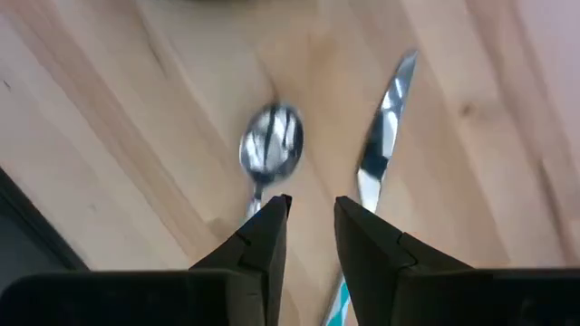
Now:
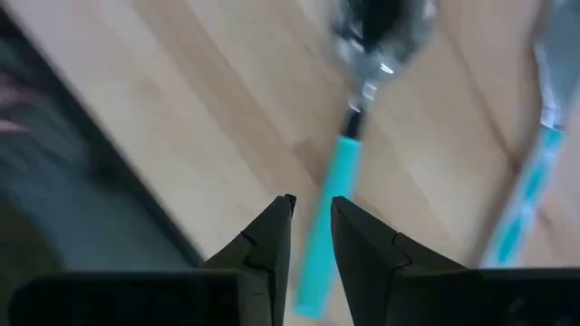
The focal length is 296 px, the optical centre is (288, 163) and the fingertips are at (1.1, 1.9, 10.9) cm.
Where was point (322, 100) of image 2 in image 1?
[232, 193]
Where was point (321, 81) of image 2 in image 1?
[232, 179]
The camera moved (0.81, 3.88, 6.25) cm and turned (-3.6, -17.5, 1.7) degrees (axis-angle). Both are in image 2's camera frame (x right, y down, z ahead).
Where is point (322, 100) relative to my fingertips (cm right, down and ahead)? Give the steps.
In image 1: (232, 193)
Lens distortion: small
Corrected for the turn = (232, 193) rotated by (3.6, 17.5, -1.7) degrees = (324, 174)
Disparity in y = 174 − 100 = 74 px
Pixels from centre = 174 − 163 = 11 px
Depth = (focal length × move down − pixels from centre × move ahead) ÷ disparity = (296 × 3.88 − 11 × 6.25) ÷ 74 = (1148.48 − 68.75) ÷ 74 = 1079.73 ÷ 74 = 14.6 cm
Right of the camera = (x − centre x) × depth ÷ focal length = (322 − 288) × 14.6 ÷ 296 = 1.7 cm
Down from the camera = (y − centre y) × depth ÷ focal length = (100 − 163) × 14.6 ÷ 296 = -3.1 cm
From the fingertips = (right, down, depth) − fingertips = (1.7, -3.1, 14.6) − (1.1, 1.9, 10.9) = (0.6, -5.0, 3.7) cm
Is that point where the fingertips would close? no
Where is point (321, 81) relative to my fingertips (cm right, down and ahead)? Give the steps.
In image 1: (232, 179)
Lens distortion: small
Corrected for the turn = (232, 179) rotated by (3.6, 17.5, -1.7) degrees = (323, 160)
Disparity in y = 160 − 81 = 79 px
Pixels from centre = 160 − 163 = -3 px
Depth = (focal length × move down − pixels from centre × move ahead) ÷ disparity = (296 × 3.88 − (-3) × 6.25) ÷ 79 = (1148.48 − (-18.75)) ÷ 79 = 1167.23 ÷ 79 = 14.8 cm
Right of the camera = (x − centre x) × depth ÷ focal length = (321 − 288) × 14.8 ÷ 296 = 1.7 cm
Down from the camera = (y − centre y) × depth ÷ focal length = (81 − 163) × 14.8 ÷ 296 = -4.1 cm
From the fingertips = (right, down, depth) − fingertips = (1.7, -4.1, 14.8) − (1.1, 1.9, 10.9) = (0.6, -6.0, 3.9) cm
Is that point where the fingertips would close? no
